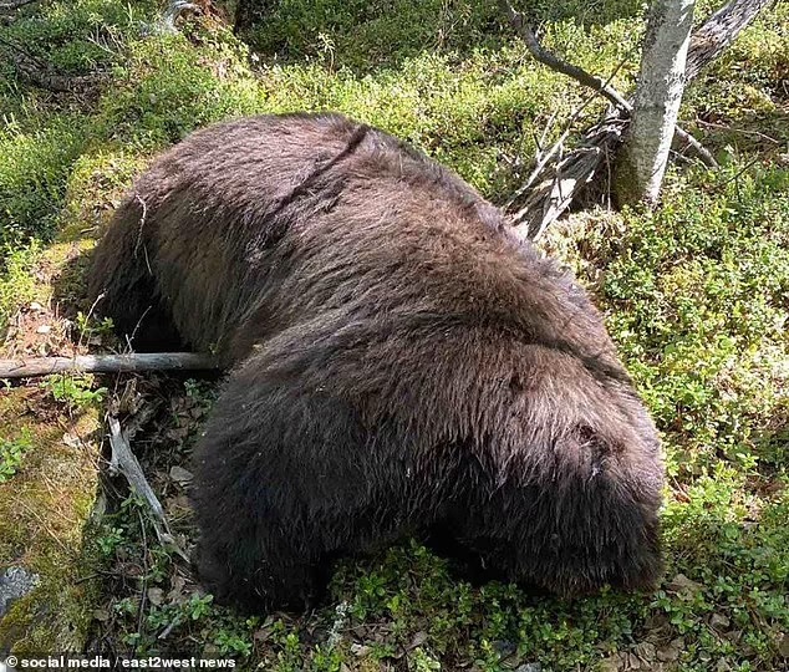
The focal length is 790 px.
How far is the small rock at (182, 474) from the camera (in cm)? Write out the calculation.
Endpoints: (169, 470), (191, 481)
Actual size ≈ 12.1 cm
Size in pixels = √((191 - 169)² + (481 - 470)²) = 25 px
Depth = focal length · actual size / size in pixels = 790 · 12.1 / 25 = 382.4 cm
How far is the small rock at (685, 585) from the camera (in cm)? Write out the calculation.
Endpoints: (674, 576), (701, 591)
Actual size ≈ 12.2 cm
Size in pixels = √((701 - 674)² + (591 - 576)²) = 31 px
Depth = focal length · actual size / size in pixels = 790 · 12.2 / 31 = 310.9 cm
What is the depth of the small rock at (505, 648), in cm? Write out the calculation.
Endpoints: (493, 647), (516, 647)
Actual size ≈ 9.0 cm
Size in pixels = 516 - 493 = 23 px
Depth = focal length · actual size / size in pixels = 790 · 9.0 / 23 = 309.1 cm
